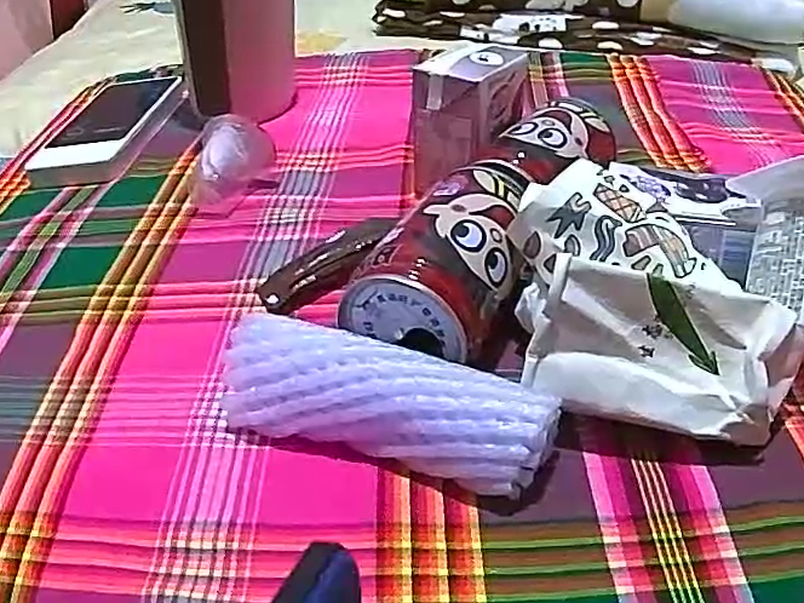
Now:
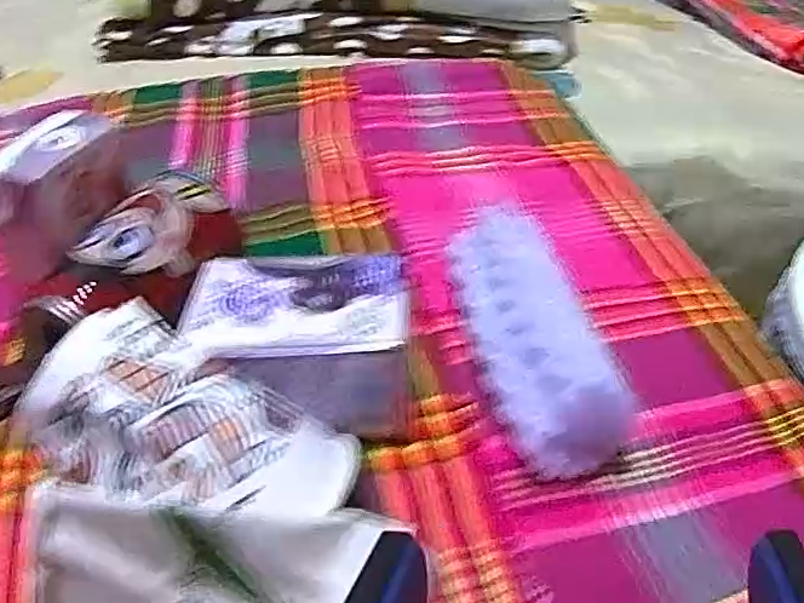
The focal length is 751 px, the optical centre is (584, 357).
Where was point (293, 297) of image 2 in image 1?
[680, 192]
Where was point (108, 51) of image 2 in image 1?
[384, 26]
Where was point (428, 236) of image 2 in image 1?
hidden
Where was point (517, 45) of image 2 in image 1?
[757, 61]
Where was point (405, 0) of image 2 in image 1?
[659, 12]
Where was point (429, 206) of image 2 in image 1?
[735, 162]
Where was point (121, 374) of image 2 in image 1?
[603, 198]
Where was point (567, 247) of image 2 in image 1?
out of view
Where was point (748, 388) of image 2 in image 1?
out of view
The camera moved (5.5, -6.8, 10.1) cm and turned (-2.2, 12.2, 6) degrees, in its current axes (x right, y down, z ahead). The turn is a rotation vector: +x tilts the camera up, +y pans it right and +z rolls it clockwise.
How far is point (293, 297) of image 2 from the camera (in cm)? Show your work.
Match in image 1: (680, 192)
Lens distortion: too large to triangulate
Depth by eye ~ 21.8 cm
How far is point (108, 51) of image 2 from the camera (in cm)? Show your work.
Match in image 1: (384, 26)
Lens distortion: too large to triangulate
Depth by eye ~ 61.1 cm
